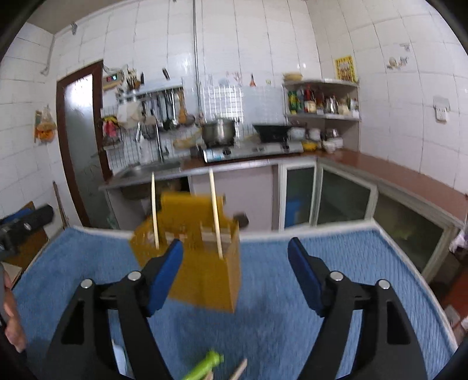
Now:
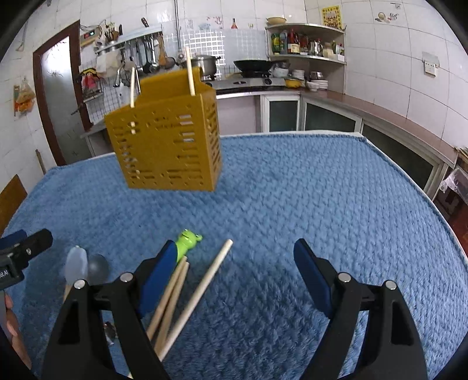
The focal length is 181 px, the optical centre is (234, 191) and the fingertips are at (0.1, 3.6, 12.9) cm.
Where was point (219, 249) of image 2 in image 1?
[237, 367]
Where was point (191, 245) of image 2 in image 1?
[215, 363]
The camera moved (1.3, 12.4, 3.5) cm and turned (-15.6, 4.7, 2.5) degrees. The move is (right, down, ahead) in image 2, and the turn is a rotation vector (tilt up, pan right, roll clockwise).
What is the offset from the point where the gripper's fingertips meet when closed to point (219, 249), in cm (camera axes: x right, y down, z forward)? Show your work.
Same point in image 1: (237, 367)
Lens distortion: too large to triangulate
Depth by eye ≈ 17.2 cm
Right of the camera ≈ -1.5 cm
Down from the camera ≈ 5.7 cm
From the fingertips = (right, down, depth) - fingertips = (-1.5, 5.7, 17.2) - (0.1, 3.6, 12.9) = (-1.6, 2.1, 4.3) cm
Between the fingers? no
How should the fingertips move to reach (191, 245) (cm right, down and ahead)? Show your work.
Same point in image 1: (215, 363)
Lens distortion: too large to triangulate
Depth by eye ≈ 17.0 cm
Right of the camera ≈ -4.3 cm
Down from the camera ≈ 5.3 cm
From the fingertips = (right, down, depth) - fingertips = (-4.3, 5.3, 17.0) - (0.1, 3.6, 12.9) = (-4.4, 1.7, 4.1) cm
Between the fingers? no
